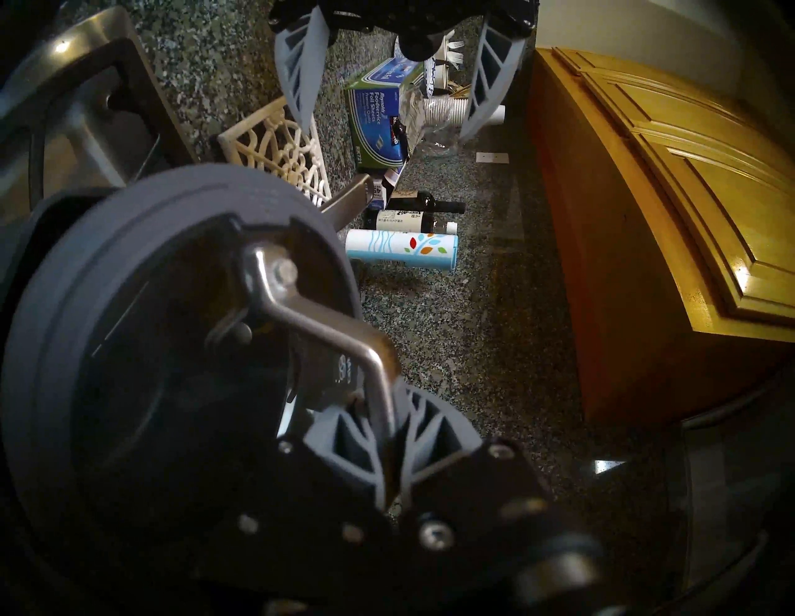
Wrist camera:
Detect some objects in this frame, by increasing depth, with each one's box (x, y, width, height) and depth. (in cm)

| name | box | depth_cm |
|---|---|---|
| blue green foil box | [344, 58, 80, 112] | 47.7 |
| dark glass bottle | [386, 191, 80, 23] | 72.9 |

